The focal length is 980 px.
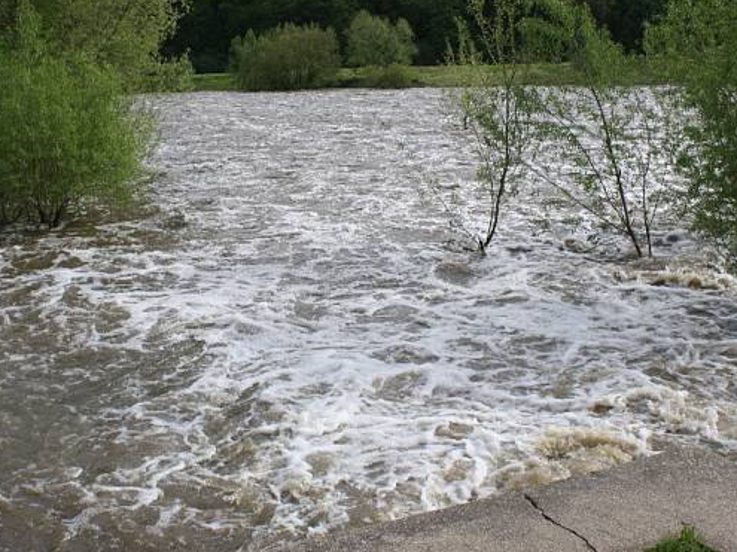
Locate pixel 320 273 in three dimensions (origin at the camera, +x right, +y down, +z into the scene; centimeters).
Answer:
(-67, -4, 1367)

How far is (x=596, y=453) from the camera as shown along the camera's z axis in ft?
25.2

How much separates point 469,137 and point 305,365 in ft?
60.8

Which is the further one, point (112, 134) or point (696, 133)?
point (112, 134)

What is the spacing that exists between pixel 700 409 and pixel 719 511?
352 centimetres

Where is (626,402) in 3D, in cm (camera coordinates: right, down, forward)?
(224, 110, 874)

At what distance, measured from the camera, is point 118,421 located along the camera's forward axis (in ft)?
28.1

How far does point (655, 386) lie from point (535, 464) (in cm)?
210

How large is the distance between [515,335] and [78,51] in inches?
523

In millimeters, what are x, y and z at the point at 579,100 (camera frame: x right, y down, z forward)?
(2957, -2470, 13867)

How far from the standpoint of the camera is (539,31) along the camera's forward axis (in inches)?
529

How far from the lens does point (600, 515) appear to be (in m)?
5.11

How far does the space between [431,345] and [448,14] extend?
226 feet

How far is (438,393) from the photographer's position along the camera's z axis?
30.0 feet

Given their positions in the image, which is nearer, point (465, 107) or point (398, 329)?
point (398, 329)

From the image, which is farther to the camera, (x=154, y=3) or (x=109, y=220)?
(x=154, y=3)

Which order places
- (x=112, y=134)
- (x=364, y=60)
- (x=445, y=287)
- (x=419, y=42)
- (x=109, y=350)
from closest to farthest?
(x=109, y=350)
(x=445, y=287)
(x=112, y=134)
(x=364, y=60)
(x=419, y=42)

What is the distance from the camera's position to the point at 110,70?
17.3 meters

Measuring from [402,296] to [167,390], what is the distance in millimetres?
3968

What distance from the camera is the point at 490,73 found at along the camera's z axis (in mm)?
13949

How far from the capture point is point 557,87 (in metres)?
13.9

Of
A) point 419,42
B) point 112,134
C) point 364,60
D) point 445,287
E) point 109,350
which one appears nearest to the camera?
point 109,350

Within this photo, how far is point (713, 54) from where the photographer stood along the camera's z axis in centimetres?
1123
